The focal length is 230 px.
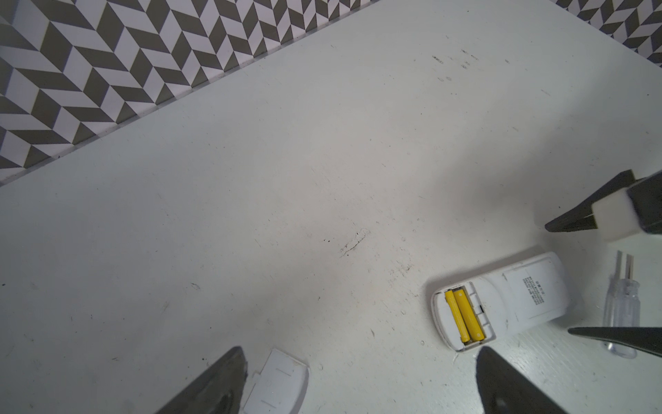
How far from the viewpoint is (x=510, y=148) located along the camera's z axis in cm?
30.8

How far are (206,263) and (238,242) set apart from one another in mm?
35

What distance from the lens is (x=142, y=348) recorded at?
0.655 feet

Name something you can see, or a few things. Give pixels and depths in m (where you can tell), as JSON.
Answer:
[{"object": "loose white battery cover", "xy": [278, 383], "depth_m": 0.196}, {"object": "clear-handled screwdriver", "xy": [621, 311]}]

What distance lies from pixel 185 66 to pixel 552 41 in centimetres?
58.3

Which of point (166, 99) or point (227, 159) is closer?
point (227, 159)

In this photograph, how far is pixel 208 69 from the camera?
1.078 feet

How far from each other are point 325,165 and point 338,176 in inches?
0.83

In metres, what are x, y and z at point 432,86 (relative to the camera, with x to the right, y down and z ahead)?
(0.112, -0.194, 0.343)

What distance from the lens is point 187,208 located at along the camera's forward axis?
251 mm

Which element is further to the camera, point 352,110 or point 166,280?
point 352,110

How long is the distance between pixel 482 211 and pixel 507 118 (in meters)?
0.15

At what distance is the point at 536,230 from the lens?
26.7 centimetres

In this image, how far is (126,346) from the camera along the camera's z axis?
0.20 metres

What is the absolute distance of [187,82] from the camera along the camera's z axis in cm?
32.2

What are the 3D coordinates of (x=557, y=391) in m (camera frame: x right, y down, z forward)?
(0.180, 0.138, 0.209)

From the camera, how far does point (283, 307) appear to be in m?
0.22

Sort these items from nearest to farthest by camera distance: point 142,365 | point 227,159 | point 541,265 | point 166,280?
point 142,365 → point 166,280 → point 541,265 → point 227,159
